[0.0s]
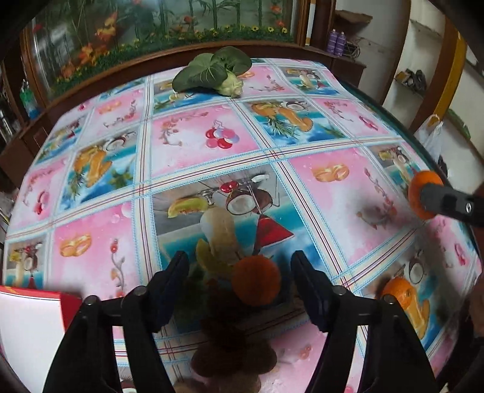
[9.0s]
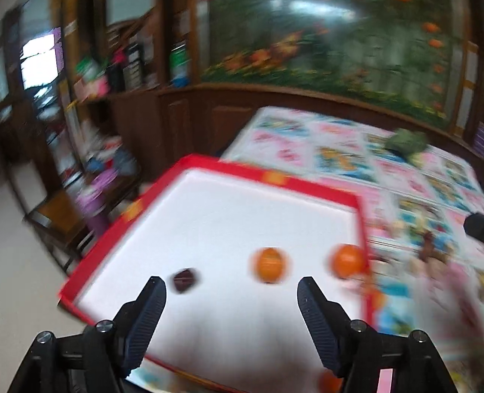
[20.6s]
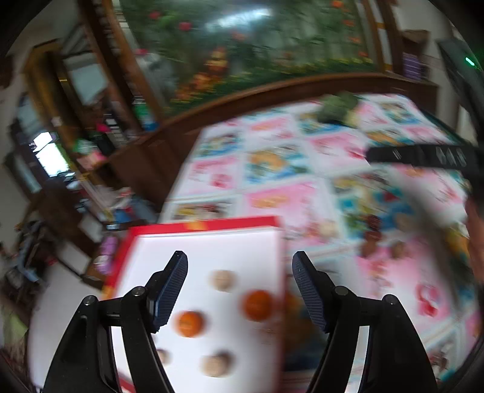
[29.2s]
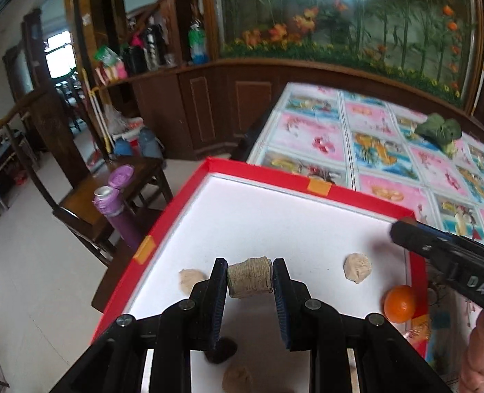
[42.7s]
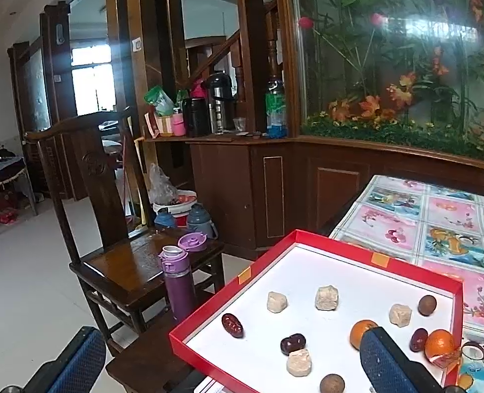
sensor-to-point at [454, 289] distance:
0.32 metres
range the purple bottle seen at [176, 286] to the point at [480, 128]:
1.50 metres
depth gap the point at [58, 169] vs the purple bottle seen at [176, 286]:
2.70 metres
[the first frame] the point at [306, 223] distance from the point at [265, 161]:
0.08 metres
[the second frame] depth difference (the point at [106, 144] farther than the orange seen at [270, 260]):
1.40 metres
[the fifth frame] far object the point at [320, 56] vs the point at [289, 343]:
the point at [320, 56]
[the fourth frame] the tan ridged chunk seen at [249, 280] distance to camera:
0.11 metres
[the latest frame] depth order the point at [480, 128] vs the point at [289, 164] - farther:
the point at [289, 164]
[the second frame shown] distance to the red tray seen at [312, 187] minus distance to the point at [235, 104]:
-1.07 metres
